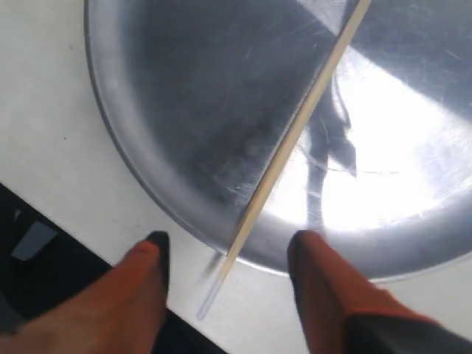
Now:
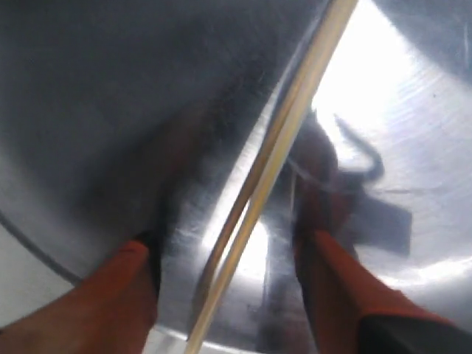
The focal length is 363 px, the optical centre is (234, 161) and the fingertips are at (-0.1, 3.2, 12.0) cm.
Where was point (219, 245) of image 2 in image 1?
[253, 199]
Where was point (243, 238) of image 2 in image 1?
[265, 193]
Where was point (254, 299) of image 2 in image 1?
[270, 237]
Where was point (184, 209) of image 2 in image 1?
[233, 174]
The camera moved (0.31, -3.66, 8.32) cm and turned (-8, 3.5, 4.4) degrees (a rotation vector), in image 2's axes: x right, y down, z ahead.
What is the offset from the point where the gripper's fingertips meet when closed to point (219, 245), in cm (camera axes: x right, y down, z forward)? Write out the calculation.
Same point in image 1: (253, 199)
Lens distortion: small
Without the rotation = (253, 199) rotated by (8, -3.5, -4.4) degrees = (232, 147)
Shift in y = 147 − 245 = -98 px
Pixels from centre = 147 − 161 = -14 px
Depth = (focal length × move down − pixels from centre × move ahead) ÷ shift = (363 × (-3.66) − (-14) × 8.32) ÷ (-98) = (-1328.58 − (-116.48)) ÷ (-98) = -1212.1 ÷ (-98) = 12.4 cm
Right of the camera = (x − centre x) × depth ÷ focal length = (219 − 234) × 12.4 ÷ 363 = -0.5 cm
Down from the camera = (y − centre y) × depth ÷ focal length = (245 − 161) × 12.4 ÷ 363 = 2.9 cm
Offset = (right, down, depth) − fingertips = (-0.5, 2.9, 12.4) − (-0.1, 3.2, 12.0) = (-0.4, -0.3, 0.4) cm
Between the fingers? yes
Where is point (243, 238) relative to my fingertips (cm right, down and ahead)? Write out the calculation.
Same point in image 1: (265, 193)
Lens distortion: small
Without the rotation = (265, 193) rotated by (8, -3.5, -4.4) degrees = (243, 141)
Shift in y = 141 − 238 = -97 px
Pixels from centre = 141 − 161 = -20 px
Depth = (focal length × move down − pixels from centre × move ahead) ÷ shift = (363 × (-3.66) − (-20) × 8.32) ÷ (-97) = (-1328.58 − (-166.4)) ÷ (-97) = -1162.18 ÷ (-97) = 12.0 cm
Right of the camera = (x − centre x) × depth ÷ focal length = (243 − 234) × 12.0 ÷ 363 = 0.3 cm
Down from the camera = (y − centre y) × depth ÷ focal length = (238 − 161) × 12.0 ÷ 363 = 2.5 cm
Offset = (right, down, depth) − fingertips = (0.3, 2.5, 12.0) − (-0.1, 3.2, 12.0) = (0.4, -0.7, 0.0) cm
Between the fingers? yes
